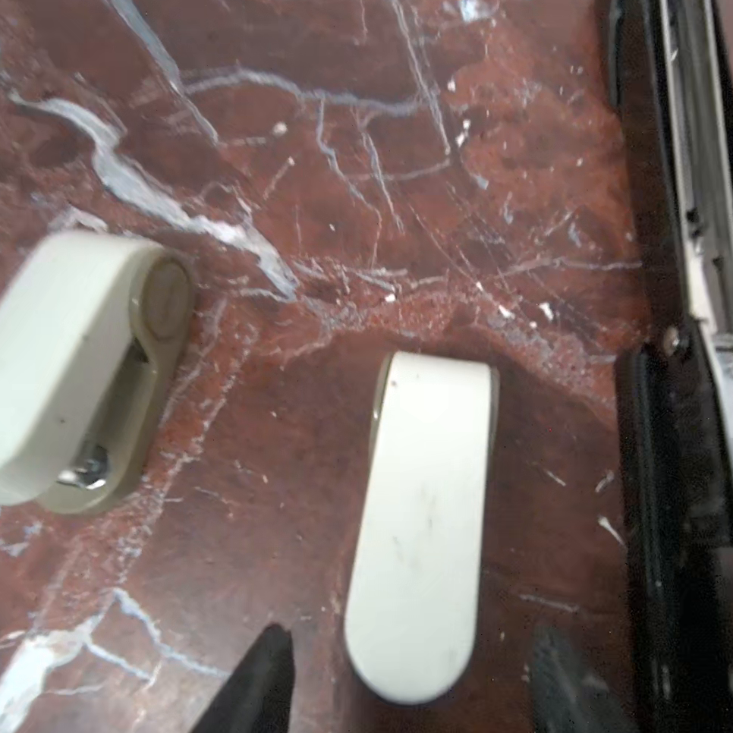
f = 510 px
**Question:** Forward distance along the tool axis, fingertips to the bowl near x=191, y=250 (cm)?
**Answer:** I can't tell, because I don't see any bowl.

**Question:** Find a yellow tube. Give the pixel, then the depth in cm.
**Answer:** I can't tell, because I don't see any yellow tube.

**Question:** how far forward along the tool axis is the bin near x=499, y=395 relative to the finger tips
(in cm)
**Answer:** I can't see the bin here.

**Question:** Relative to the gripper's current aim, how far over and up or down is the small cream stapler near x=50, y=369 (cm)?
**Answer:** 7.2 cm to the left and 3.7 cm up to line up with the small cream stapler near x=50, y=369.

